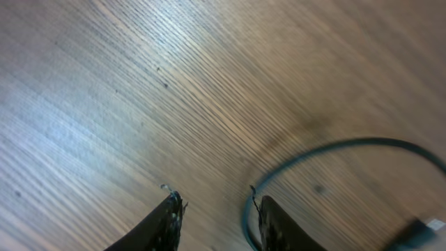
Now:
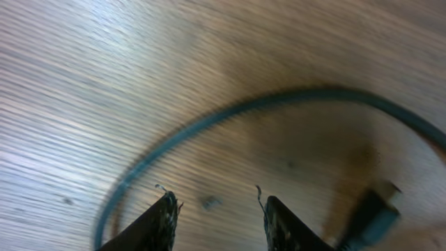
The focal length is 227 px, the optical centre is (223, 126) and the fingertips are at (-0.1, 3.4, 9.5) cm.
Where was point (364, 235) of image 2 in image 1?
[409, 241]
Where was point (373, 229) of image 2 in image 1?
[416, 238]
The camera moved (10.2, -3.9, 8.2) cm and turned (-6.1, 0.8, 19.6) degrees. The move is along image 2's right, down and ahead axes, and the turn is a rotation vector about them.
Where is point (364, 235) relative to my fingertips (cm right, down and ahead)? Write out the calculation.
Same point in image 1: (409, 241)
Lens distortion: small
With the camera's turn undone = (409, 241) rotated by (6.1, -0.8, -19.6) degrees = (421, 147)
Disparity in y = 147 - 235 = -88 px
Pixels from centre = 147 - 126 = 21 px
Depth = (focal length × move down - pixels from centre × move ahead) / disparity = (227 × (-3.9) - 21 × 8.2) / (-88) = (-885.3 - 172.2) / (-88) = -1057.5 / (-88) = 12.0 cm
Right of the camera = (x - centre x) × depth / focal length = (364 - 223) × 12.0 / 227 = 7.5 cm
Down from the camera = (y - centre y) × depth / focal length = (235 - 126) × 12.0 / 227 = 5.8 cm
Offset = (right, down, depth) - fingertips = (7.5, 5.8, 12.0) - (-0.1, 3.4, 9.5) = (7.6, 2.4, 2.5) cm
Would closing now pinch that exact spot? no
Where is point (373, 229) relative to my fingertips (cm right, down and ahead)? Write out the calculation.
Same point in image 1: (416, 238)
Lens distortion: small
With the camera's turn undone = (416, 238) rotated by (6.1, -0.8, -19.6) degrees = (426, 142)
Disparity in y = 142 - 229 = -87 px
Pixels from centre = 142 - 126 = 16 px
Depth = (focal length × move down - pixels from centre × move ahead) / disparity = (227 × (-3.9) - 16 × 8.2) / (-87) = (-885.3 - 131.2) / (-87) = -1016.5 / (-87) = 11.7 cm
Right of the camera = (x - centre x) × depth / focal length = (373 - 223) × 11.7 / 227 = 7.7 cm
Down from the camera = (y - centre y) × depth / focal length = (229 - 126) × 11.7 / 227 = 5.3 cm
Offset = (right, down, depth) - fingertips = (7.7, 5.3, 11.7) - (-0.1, 3.4, 9.5) = (7.8, 1.9, 2.2) cm
Would closing now pinch that exact spot? no
